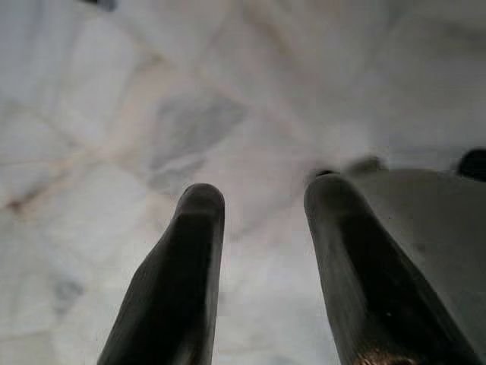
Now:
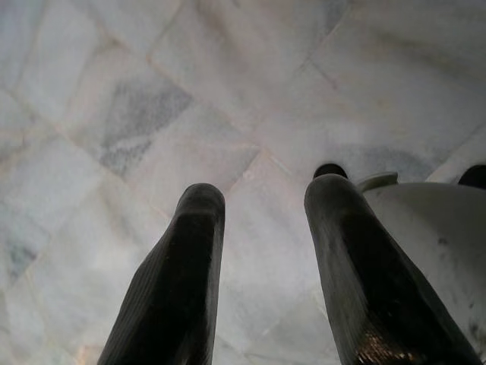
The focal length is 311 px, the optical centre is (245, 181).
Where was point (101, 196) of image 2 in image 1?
[152, 221]
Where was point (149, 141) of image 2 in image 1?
[201, 159]
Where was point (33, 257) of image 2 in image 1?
[80, 291]
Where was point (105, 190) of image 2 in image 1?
[157, 215]
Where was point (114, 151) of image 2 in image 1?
[163, 173]
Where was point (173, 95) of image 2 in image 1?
[226, 108]
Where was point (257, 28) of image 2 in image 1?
[312, 32]
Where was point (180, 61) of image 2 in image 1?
[229, 72]
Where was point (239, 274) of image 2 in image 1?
[310, 293]
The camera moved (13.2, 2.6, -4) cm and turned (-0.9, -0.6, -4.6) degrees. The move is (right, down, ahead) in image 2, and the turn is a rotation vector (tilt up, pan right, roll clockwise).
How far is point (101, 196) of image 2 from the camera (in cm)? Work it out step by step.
Match in image 1: (152, 221)
Lens distortion: small
With the camera's turn undone = (152, 221) rotated by (0.9, 0.6, 4.6) degrees = (153, 209)
Disparity in x = 153 - 101 = 52 px
Pixels from centre = 153 - 245 = -92 px
Depth = (focal length * move right - pixels from centre * move ahead) / disparity = (311 * 13.2 - (-92) * (-4)) / 52 = (4105.2 - 368) / 52 = 3737.2 / 52 = 71.9 cm
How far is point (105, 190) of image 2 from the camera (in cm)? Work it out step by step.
Match in image 1: (157, 215)
Lens distortion: small
With the camera's turn undone = (157, 215) rotated by (0.9, 0.6, 4.6) degrees = (158, 203)
Disparity in x = 158 - 105 = 53 px
Pixels from centre = 158 - 245 = -87 px
Depth = (focal length * move right - pixels from centre * move ahead) / disparity = (311 * 13.2 - (-87) * (-4)) / 53 = (4105.2 - 348) / 53 = 3757.2 / 53 = 70.9 cm
